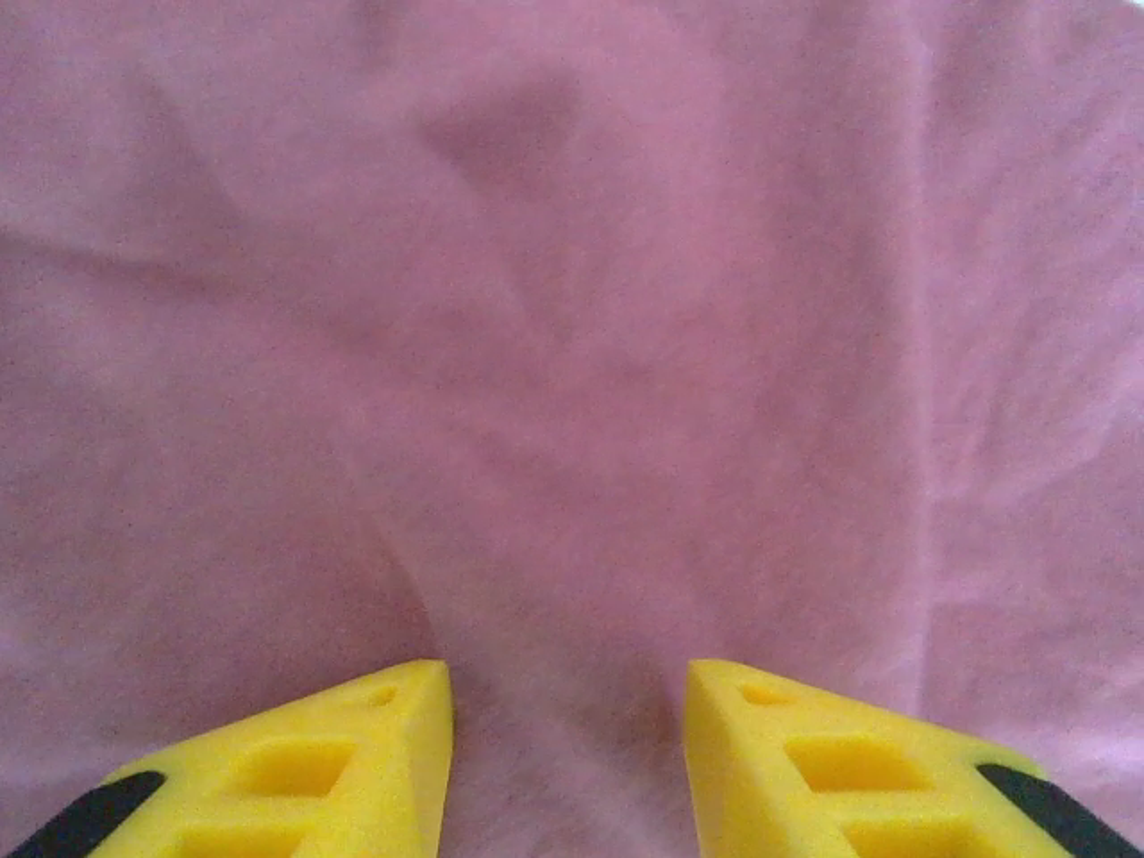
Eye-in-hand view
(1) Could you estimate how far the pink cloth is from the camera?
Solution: 9.6 cm
